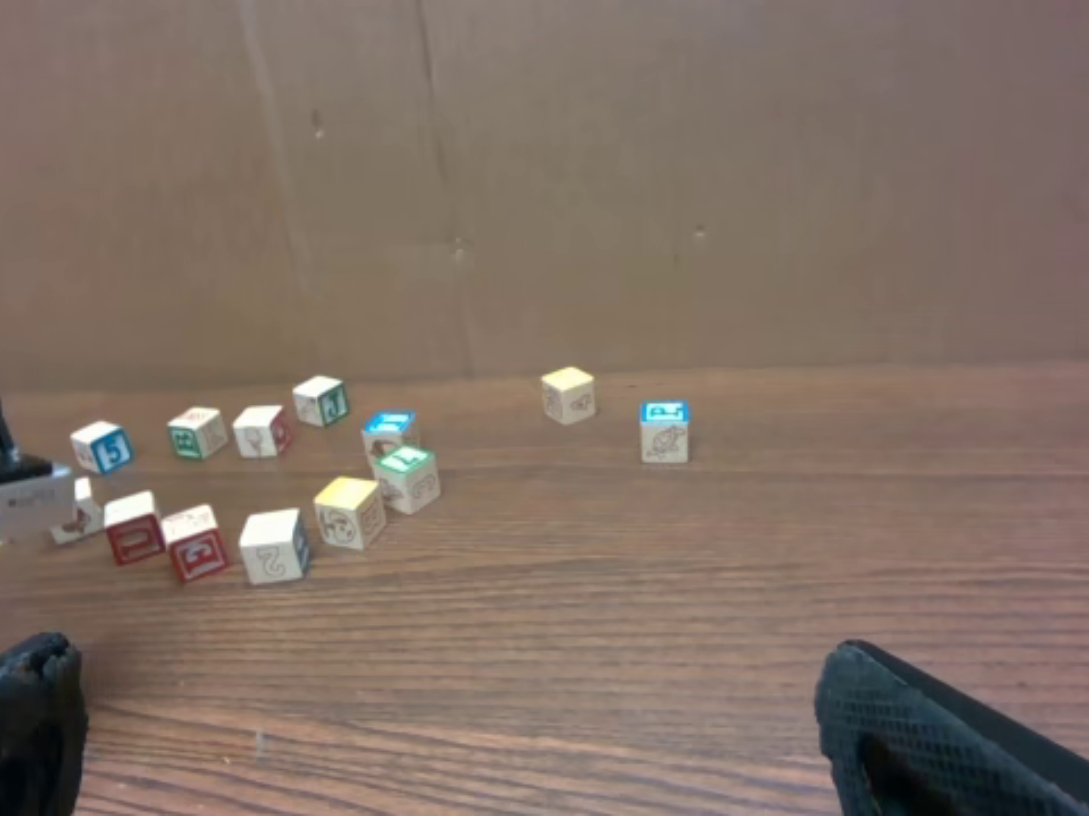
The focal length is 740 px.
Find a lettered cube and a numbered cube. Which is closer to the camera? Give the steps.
Lettered cube: at (134, 524), depth ≈ 45.4 cm
Numbered cube: at (568, 384), depth ≈ 54.0 cm
Depths: 45.4 < 54.0
Answer: lettered cube
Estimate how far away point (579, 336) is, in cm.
62.4
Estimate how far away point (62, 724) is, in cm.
8.7
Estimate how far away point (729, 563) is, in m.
0.387
